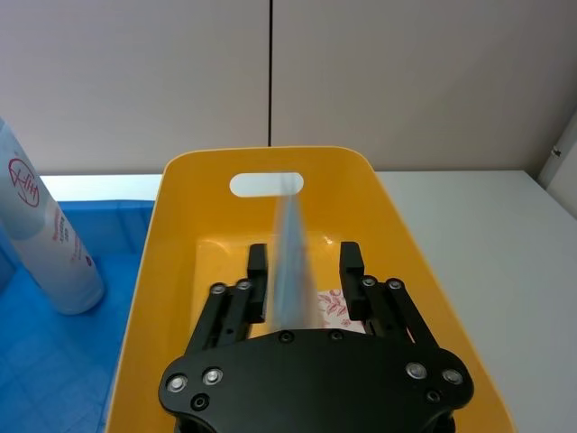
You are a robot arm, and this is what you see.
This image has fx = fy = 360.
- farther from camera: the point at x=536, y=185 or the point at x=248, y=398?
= point at x=536, y=185
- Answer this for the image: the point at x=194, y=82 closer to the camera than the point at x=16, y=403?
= No.
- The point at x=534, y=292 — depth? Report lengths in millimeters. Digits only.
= 349
